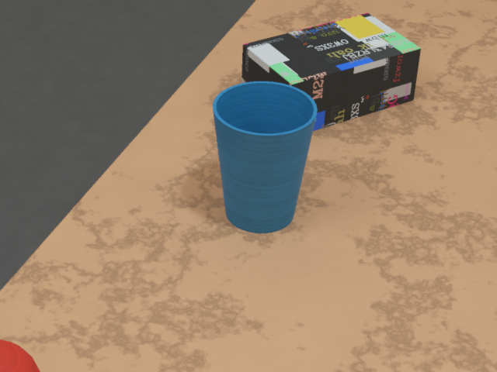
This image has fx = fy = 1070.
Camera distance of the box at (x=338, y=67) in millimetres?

1070 millimetres.

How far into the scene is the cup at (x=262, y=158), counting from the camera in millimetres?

890 millimetres.

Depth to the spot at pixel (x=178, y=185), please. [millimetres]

1005 millimetres.

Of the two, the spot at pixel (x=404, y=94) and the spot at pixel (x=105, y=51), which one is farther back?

The spot at pixel (x=105, y=51).

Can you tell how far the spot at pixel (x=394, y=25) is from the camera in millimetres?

1293 millimetres.

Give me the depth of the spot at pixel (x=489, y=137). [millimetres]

1092 millimetres.

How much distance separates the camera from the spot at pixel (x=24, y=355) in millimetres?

737 millimetres.

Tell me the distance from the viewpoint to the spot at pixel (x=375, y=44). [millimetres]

1112 millimetres.

